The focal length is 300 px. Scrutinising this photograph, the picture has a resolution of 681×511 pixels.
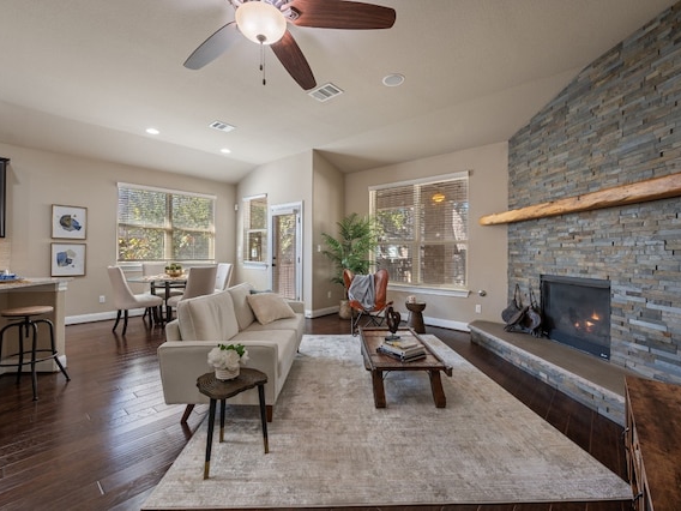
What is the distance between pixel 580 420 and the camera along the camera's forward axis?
221 centimetres

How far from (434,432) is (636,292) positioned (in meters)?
2.11

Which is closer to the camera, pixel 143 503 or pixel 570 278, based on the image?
pixel 143 503

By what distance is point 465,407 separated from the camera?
2.36 meters

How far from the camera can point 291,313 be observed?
11.1ft

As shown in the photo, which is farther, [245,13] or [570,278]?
[570,278]

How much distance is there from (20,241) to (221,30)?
4.95 metres

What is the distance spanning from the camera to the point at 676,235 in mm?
2207

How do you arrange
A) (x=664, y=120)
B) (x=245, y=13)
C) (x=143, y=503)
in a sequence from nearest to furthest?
(x=143, y=503) < (x=245, y=13) < (x=664, y=120)

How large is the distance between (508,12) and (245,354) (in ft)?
10.4

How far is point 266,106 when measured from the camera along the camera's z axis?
3.81 meters

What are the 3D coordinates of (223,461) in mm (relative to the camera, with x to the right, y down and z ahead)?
(-686, 1203, 1730)

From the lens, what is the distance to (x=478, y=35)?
99.7 inches

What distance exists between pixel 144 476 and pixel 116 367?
197cm

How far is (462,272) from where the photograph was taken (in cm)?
485

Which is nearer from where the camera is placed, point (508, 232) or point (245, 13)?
point (245, 13)

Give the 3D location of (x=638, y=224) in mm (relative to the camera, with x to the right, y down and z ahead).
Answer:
(2497, -256, 2497)

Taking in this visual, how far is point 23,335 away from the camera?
2.98m

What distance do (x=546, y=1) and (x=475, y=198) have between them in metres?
2.71

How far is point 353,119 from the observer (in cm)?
418

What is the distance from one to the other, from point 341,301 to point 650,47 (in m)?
4.93

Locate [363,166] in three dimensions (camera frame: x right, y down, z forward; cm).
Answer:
(45, -174, 577)

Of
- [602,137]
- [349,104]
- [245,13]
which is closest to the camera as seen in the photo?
[245,13]
